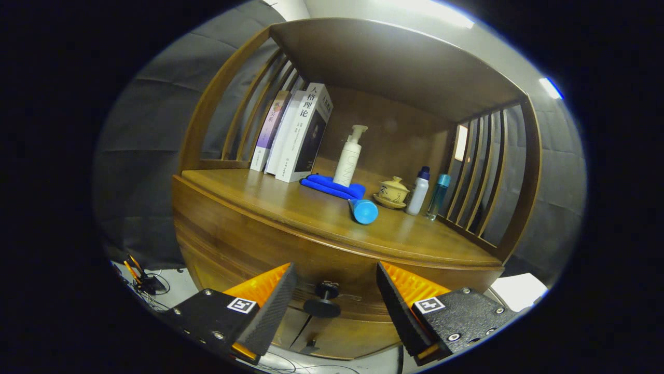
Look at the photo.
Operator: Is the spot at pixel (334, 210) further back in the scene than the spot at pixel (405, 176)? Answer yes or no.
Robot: no
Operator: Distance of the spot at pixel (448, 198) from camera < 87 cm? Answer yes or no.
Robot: yes
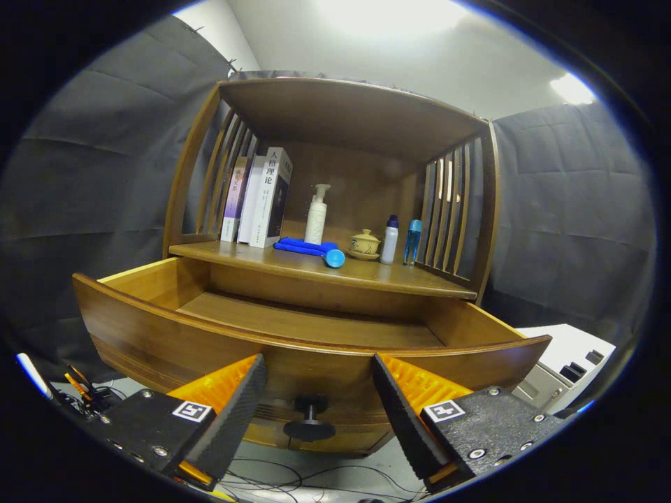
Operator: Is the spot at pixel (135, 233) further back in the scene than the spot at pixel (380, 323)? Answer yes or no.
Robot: yes
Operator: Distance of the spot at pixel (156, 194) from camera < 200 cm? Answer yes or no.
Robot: yes
